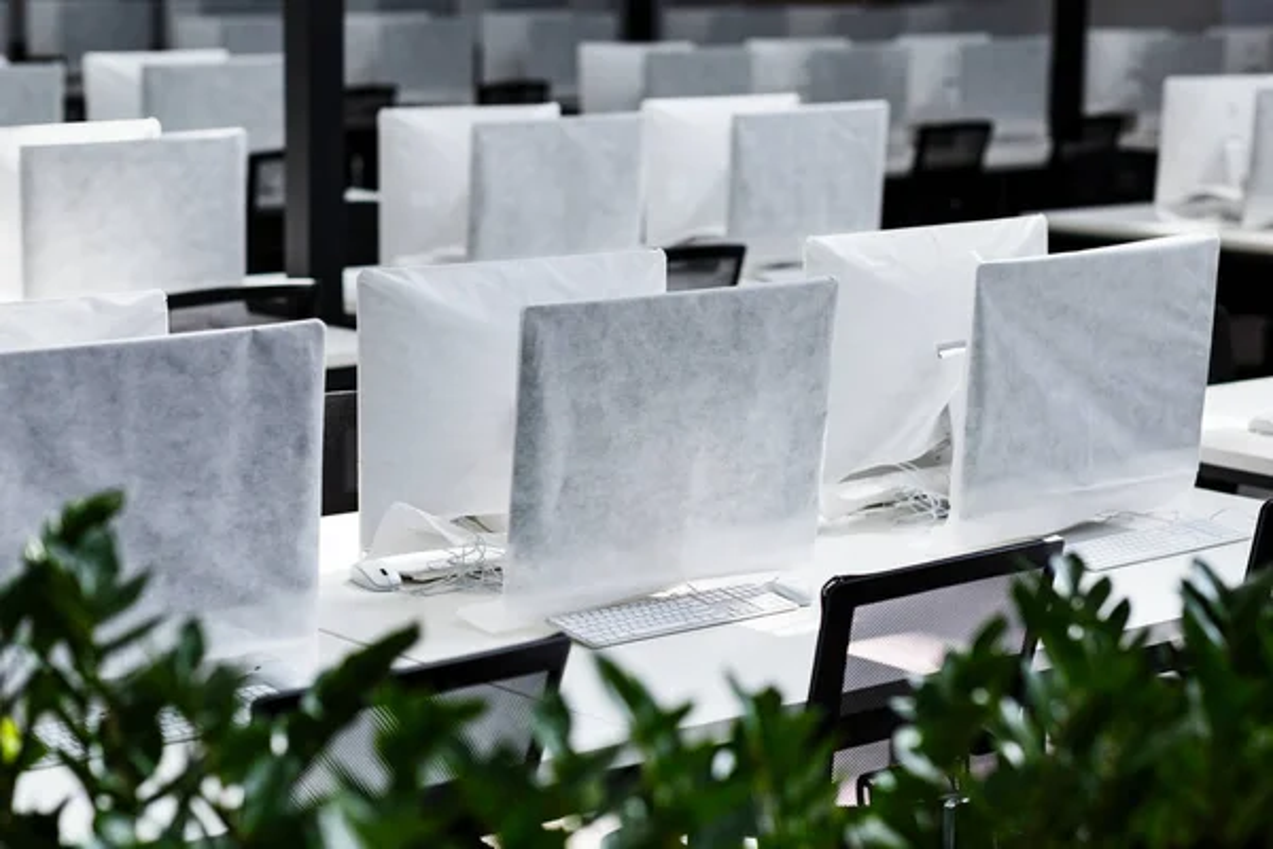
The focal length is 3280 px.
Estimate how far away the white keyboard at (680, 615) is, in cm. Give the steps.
Endpoints: (566, 634), (804, 590)
Actual size: about 30.5 cm
Size in the image = sqrt((804 - 566)^2 + (634 - 590)^2) = 242 px
Distance = focal length * actual size / size in the image = 3280 * 30.5 / 242 = 413.4 cm
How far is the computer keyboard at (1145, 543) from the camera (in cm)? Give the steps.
Endpoints: (1069, 552), (1238, 528)
Actual size: about 24.5 cm
Size in the image = sqrt((1238 - 1069)^2 + (552 - 528)^2) = 171 px
Distance = focal length * actual size / size in the image = 3280 * 24.5 / 171 = 469.9 cm
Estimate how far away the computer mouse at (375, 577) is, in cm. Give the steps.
Endpoints: (349, 578), (402, 578)
Actual size: about 6.9 cm
Size in the image = 402 - 349 = 53 px
Distance = focal length * actual size / size in the image = 3280 * 6.9 / 53 = 427.0 cm
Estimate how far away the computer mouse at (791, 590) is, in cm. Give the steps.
Endpoints: (773, 580), (813, 601)
Actual size: about 6.0 cm
Size in the image = sqrt((813 - 773)^2 + (601 - 580)^2) = 45 px
Distance = focal length * actual size / size in the image = 3280 * 6.0 / 45 = 437.3 cm
